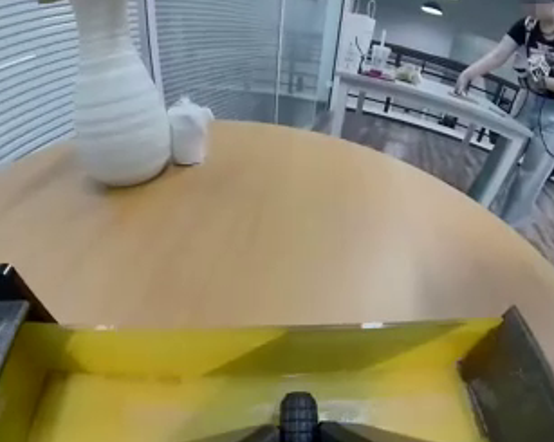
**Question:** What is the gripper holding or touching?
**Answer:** Unclear; possibly the yellow box

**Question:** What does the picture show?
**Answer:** A yellow box-like object with dark ends is in front of a round wooden table with a white vase on it, while a person stands at a white table in the background.

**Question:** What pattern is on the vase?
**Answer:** The vase has horizontal ridges or bands around it.

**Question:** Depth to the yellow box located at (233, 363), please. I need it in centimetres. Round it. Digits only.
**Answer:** 11

